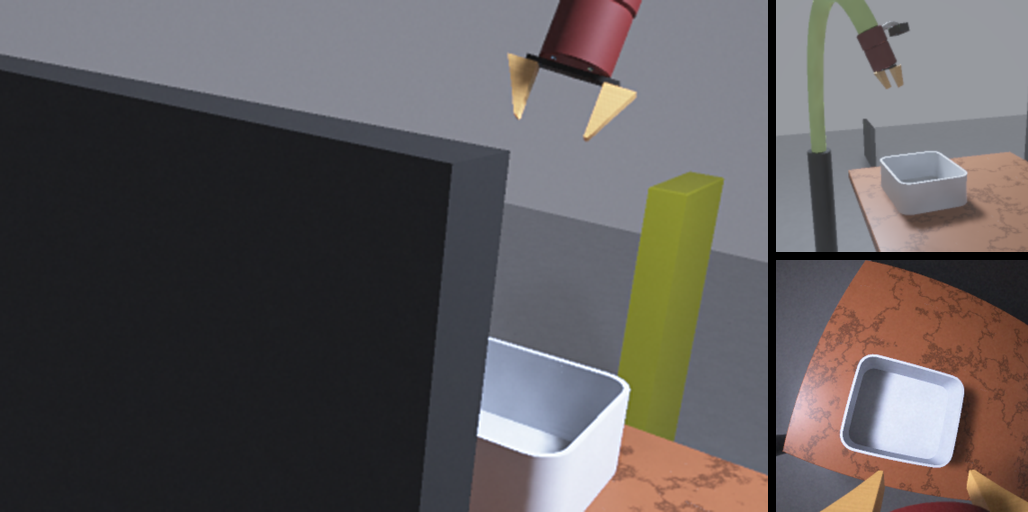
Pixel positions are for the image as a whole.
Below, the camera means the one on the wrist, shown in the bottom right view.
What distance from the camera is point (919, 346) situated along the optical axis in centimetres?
48.3

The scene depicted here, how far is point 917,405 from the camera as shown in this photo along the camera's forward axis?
0.447 m

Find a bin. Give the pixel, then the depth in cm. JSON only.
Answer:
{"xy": [902, 412], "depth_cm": 43.9}

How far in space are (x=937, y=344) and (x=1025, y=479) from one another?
1.590 feet

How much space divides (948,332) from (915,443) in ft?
1.023

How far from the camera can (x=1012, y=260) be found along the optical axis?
0.419 meters

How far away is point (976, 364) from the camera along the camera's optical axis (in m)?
0.496

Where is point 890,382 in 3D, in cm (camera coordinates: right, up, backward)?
(-2.7, 0.8, -45.0)

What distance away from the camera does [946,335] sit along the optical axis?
502mm

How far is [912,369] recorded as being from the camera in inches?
15.66

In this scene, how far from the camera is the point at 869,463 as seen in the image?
1.333 feet

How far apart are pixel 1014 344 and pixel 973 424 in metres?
0.309

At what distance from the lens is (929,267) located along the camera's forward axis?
0.576 metres

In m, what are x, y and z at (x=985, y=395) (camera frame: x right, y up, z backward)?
(0.226, -0.023, -0.480)
